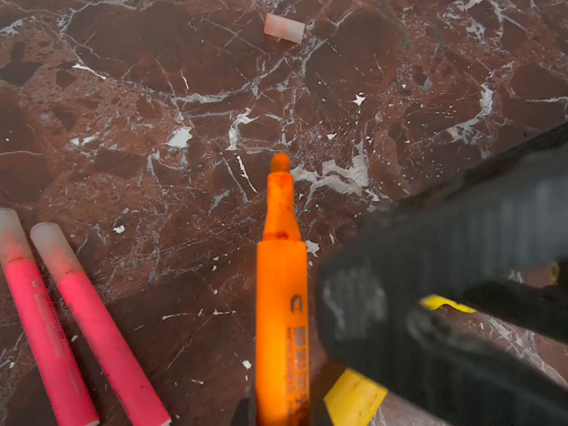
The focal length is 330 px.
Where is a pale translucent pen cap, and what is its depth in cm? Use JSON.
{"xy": [4, 226], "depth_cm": 19.0}
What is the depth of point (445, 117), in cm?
30.0
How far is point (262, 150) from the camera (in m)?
0.254
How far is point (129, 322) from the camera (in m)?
0.192
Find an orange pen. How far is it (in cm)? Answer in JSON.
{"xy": [281, 250], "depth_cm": 9.3}
